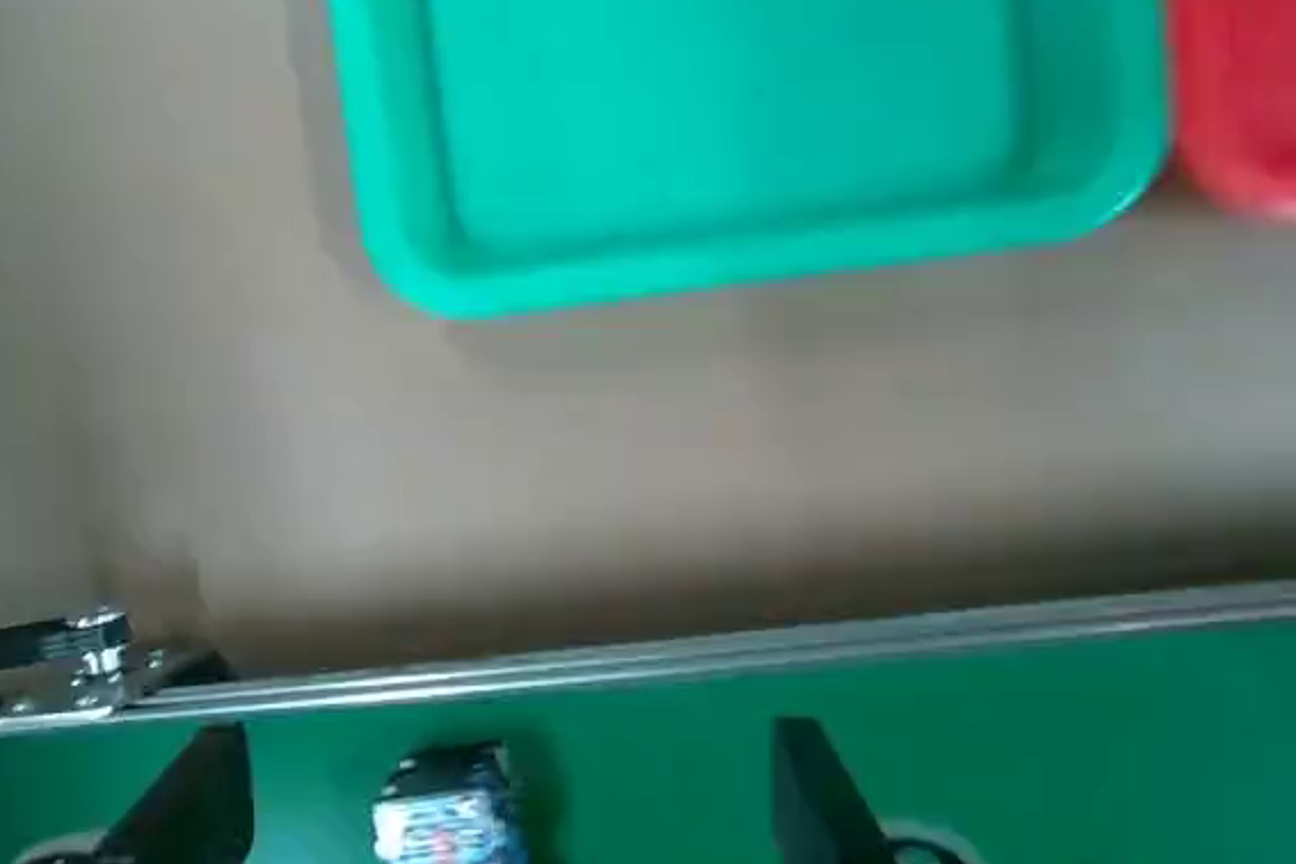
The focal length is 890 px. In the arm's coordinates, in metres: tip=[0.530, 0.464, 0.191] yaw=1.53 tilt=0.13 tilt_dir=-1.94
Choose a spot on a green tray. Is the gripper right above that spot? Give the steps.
Green tray: pixel (737, 60)
Going straight down, the gripper lands at: (606, 521)
Offset right in the picture: about 0.049 m
Offset up in the picture: about 0.169 m
Picture right, in the arm's axes = (cos(yaw), sin(yaw)) = (cos(1.53), sin(1.53)) = (0.041, 0.999)
Picture up, in the arm's axes = (-sin(yaw), cos(yaw)) = (-0.999, 0.041)
Move = offset right * picture right + offset up * picture up = 0.049 * (0.041, 0.999) + 0.169 * (-0.999, 0.041) = (-0.167, 0.056) m
New position = tip + move = (0.530, 0.464) + (-0.167, 0.056) = (0.363, 0.520) m
Distance to move = sqrt((-0.167)^2 + 0.056^2) = 0.176 m
Lined up (within 0.02 m)? 0.176 >= 0.02, so no
